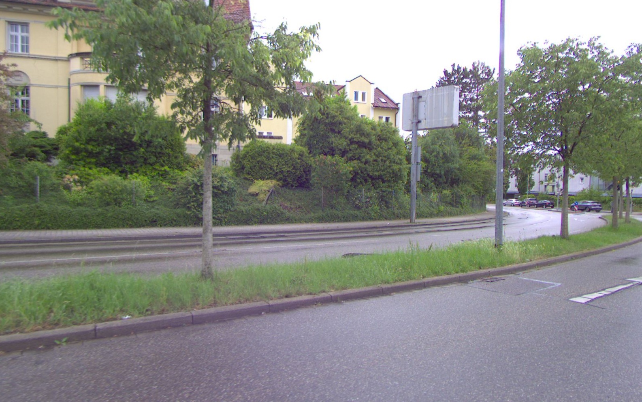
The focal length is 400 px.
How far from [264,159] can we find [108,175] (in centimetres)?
781

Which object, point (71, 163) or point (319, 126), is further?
point (319, 126)

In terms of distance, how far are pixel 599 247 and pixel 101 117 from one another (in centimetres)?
1836

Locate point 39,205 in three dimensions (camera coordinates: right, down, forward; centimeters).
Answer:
(-931, 12, 1270)

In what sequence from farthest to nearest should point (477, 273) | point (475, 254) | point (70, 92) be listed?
point (70, 92) → point (475, 254) → point (477, 273)

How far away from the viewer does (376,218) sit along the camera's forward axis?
870 inches

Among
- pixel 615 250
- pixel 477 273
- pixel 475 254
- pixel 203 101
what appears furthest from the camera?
pixel 615 250

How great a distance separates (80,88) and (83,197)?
29.8 feet

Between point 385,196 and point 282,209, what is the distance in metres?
7.83

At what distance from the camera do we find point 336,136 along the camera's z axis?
22.8 meters

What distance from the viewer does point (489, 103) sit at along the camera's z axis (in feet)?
43.0

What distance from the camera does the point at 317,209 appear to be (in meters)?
20.1

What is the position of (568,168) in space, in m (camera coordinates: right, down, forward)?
(7.61, -0.97, 12.68)

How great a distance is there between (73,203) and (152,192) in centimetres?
294

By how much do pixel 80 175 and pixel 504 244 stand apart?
49.8ft

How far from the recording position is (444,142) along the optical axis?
33.4m

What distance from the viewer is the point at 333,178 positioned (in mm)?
19866

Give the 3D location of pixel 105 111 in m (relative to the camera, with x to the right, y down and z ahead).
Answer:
(-8.80, -3.52, 15.78)

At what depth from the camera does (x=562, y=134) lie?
1187 cm

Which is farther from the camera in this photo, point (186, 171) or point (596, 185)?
point (596, 185)

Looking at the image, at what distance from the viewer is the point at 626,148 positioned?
1665 centimetres

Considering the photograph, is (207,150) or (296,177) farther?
(296,177)

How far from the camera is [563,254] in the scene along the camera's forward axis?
10561 mm
